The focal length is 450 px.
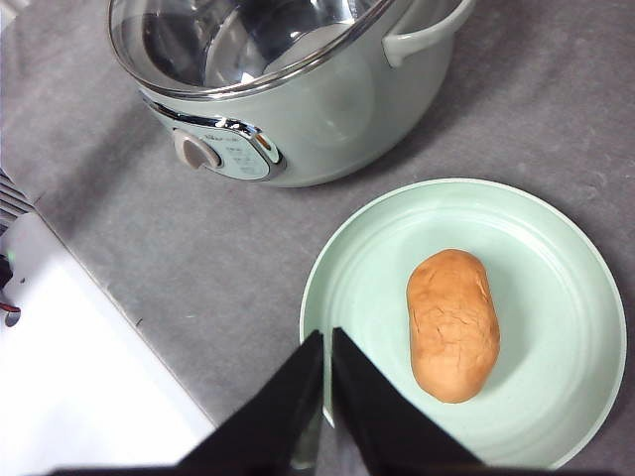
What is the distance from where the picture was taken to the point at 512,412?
0.275 metres

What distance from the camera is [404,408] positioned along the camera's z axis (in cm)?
8.3

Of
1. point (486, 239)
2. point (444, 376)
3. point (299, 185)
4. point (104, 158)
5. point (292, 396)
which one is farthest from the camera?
point (104, 158)

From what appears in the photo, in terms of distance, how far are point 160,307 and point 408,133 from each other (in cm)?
25.6

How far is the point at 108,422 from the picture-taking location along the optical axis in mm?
366

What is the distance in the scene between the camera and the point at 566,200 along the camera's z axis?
31.7 centimetres

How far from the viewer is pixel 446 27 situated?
25.4cm

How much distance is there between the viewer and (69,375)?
15.58 inches

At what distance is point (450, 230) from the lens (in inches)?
12.89

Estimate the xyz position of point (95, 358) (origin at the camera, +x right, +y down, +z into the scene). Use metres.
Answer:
(-0.201, 0.106, 0.394)

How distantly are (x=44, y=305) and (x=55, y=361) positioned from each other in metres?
0.061

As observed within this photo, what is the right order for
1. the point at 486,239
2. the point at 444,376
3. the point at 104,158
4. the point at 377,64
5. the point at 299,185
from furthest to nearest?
the point at 104,158
the point at 299,185
the point at 486,239
the point at 377,64
the point at 444,376

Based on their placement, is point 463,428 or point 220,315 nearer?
point 463,428

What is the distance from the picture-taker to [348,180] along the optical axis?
1.246ft

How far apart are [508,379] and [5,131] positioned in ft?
2.079

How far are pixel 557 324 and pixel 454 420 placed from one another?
0.089 m

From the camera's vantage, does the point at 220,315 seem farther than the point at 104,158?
No

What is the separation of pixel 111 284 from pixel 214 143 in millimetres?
197

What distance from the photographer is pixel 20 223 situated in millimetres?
493

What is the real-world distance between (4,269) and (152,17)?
0.303 metres

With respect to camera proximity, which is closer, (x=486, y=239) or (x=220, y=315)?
(x=486, y=239)

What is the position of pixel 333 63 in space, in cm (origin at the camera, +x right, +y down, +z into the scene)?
(0.5, -10.2, 26.4)

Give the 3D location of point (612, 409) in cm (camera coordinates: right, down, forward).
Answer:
(16.8, 10.1, 26.3)
